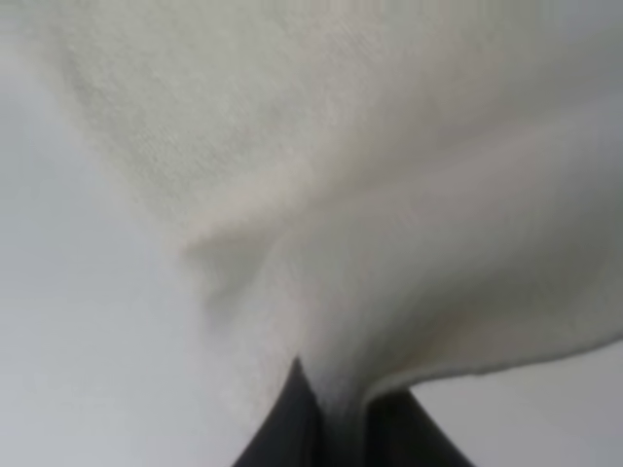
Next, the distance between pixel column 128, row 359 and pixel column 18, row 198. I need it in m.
0.068 metres

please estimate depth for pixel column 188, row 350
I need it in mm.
211 millimetres

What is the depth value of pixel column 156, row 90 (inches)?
7.7 inches

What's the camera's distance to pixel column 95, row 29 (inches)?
7.7 inches

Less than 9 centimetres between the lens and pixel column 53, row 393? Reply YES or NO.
NO

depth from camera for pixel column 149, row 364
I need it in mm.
213 millimetres

